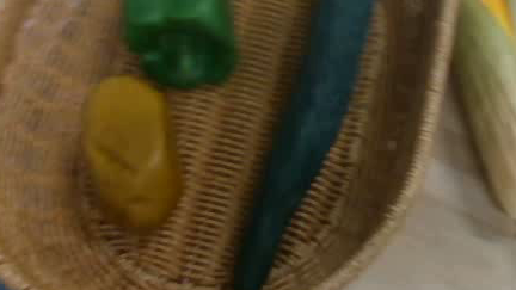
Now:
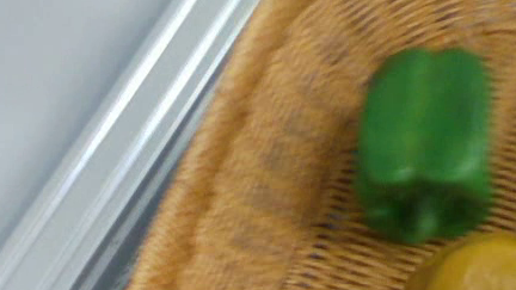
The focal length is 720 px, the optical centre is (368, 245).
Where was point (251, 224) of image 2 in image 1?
[53, 79]
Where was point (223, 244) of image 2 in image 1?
[29, 90]
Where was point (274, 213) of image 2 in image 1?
[72, 72]
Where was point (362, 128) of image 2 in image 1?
out of view
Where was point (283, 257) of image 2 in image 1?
[83, 106]
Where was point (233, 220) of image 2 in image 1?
[36, 72]
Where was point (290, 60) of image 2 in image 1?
out of view
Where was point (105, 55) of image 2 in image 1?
out of view
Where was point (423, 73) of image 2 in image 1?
out of view
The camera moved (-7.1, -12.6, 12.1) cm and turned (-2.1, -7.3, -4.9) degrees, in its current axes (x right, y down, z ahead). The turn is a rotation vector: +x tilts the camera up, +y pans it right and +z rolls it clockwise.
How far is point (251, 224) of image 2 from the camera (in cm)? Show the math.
In image 1: (53, 79)
Lens distortion: small
Without the rotation = (53, 79) rotated by (2.1, 7.3, 4.9) degrees = (170, 37)
Shift in y = 37 − 224 = -187 px
Pixels from centre = 37 − 245 = -208 px
Depth = (focal length × move down − pixels from centre × move ahead) ÷ shift = (720 × (-12.6) − (-208) × 12.1) ÷ (-187) = (-9072 − (-2516.8)) ÷ (-187) = -6555.2 ÷ (-187) = 35.1 cm
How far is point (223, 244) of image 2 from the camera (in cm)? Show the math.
In image 1: (29, 90)
Lens distortion: small
Without the rotation = (29, 90) rotated by (2.1, 7.3, 4.9) degrees = (147, 47)
Shift in y = 47 − 244 = -197 px
Pixels from centre = 47 − 245 = -198 px
Depth = (focal length × move down − pixels from centre × move ahead) ÷ shift = (720 × (-12.6) − (-198) × 12.1) ÷ (-197) = (-9072 − (-2395.8)) ÷ (-197) = -6676.2 ÷ (-197) = 33.9 cm
